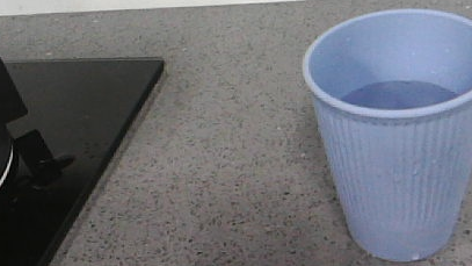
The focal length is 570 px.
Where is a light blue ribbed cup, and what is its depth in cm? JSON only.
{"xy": [400, 163], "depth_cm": 23.3}
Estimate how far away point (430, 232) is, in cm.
27.5
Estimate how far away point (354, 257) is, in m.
0.300
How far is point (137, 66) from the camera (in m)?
0.470
